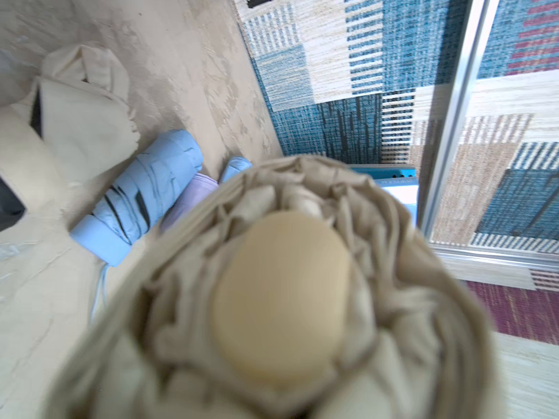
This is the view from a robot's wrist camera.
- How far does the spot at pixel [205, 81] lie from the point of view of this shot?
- 36.2 centimetres from the camera.
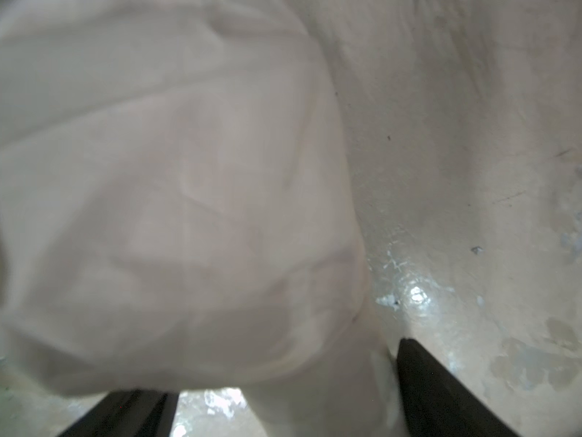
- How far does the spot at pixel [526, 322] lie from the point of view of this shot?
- 13.8 centimetres from the camera.
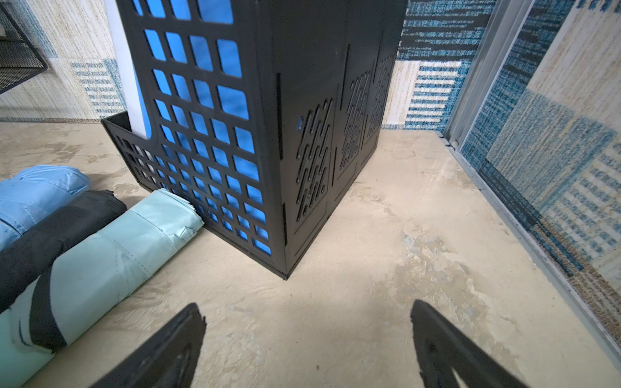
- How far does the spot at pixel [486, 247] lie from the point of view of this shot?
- 24.0 centimetres from the camera.
